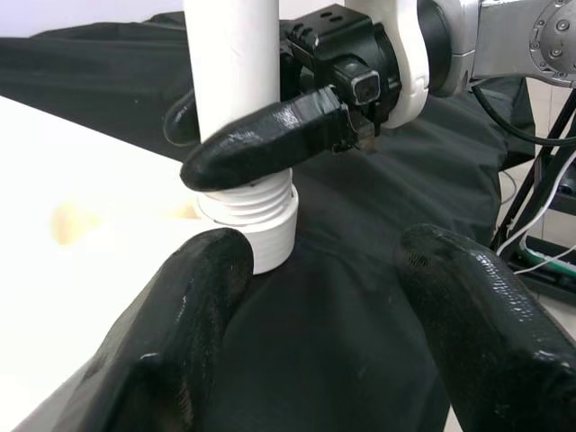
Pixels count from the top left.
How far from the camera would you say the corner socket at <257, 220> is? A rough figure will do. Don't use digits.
One hundred sixty-eight millimetres.
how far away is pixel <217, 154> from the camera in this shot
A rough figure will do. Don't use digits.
One hundred thirty millimetres.
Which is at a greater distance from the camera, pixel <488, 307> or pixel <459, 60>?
Pixel <459, 60>.
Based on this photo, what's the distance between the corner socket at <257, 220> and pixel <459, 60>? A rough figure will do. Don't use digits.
One hundred twenty millimetres.
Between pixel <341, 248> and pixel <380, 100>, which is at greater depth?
Pixel <341, 248>.
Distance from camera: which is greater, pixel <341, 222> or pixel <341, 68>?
Pixel <341, 222>.
